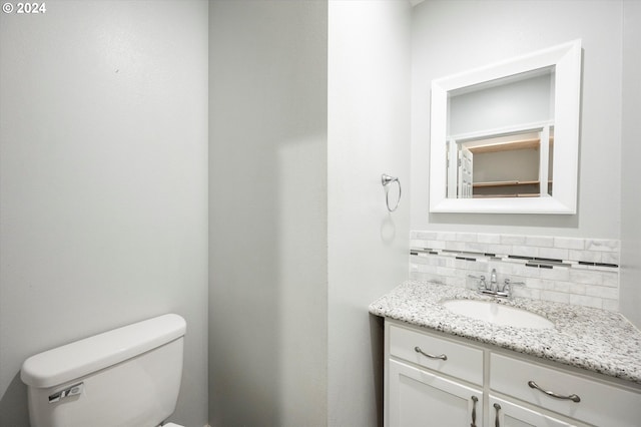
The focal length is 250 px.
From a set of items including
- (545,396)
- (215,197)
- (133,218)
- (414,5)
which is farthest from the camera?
(414,5)

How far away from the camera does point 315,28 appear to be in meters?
0.94

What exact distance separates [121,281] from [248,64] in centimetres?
108

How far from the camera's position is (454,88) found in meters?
1.43

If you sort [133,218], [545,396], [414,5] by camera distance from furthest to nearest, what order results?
[414,5]
[133,218]
[545,396]

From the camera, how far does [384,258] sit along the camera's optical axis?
4.26 feet

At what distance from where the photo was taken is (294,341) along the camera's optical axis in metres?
1.02

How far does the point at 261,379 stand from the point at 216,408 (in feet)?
1.45

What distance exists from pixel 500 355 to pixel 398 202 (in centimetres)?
79

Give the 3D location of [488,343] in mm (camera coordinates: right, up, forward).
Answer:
(597, -462, 901)

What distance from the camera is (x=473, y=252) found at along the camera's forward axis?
1.40 m

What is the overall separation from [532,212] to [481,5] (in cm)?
113

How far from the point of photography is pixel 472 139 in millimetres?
1403

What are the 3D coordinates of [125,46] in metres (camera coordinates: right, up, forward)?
(-0.80, 0.68, 1.03)

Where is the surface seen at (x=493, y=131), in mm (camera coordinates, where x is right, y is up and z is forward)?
(916, 433, 1342)

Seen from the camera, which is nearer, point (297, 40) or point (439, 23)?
point (297, 40)

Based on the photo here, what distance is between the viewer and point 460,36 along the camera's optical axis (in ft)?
4.66

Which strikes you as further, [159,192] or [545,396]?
[159,192]

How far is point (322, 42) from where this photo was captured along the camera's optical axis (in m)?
0.93

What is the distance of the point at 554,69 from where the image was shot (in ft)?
3.90

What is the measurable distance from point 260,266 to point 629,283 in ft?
4.92

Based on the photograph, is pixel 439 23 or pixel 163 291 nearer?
pixel 163 291

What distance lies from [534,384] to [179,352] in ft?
4.27
